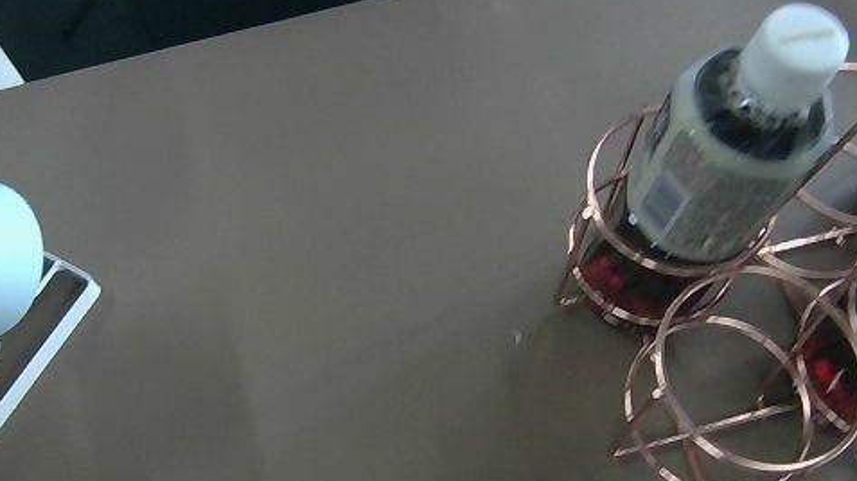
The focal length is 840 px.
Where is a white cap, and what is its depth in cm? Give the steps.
Position in the image: (796, 49)
Edge pixels: (756, 31), (829, 83)
Apparent size = sqrt((829 - 756)^2 + (83 - 31)^2) = 90 px
Physical size ≈ 3.1 cm
Distance = focal length * physical size / apparent size = 840 * 3.1 / 90 = 28.9 cm
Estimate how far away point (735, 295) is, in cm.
47.3
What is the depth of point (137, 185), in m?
0.518
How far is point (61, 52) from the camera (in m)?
0.614
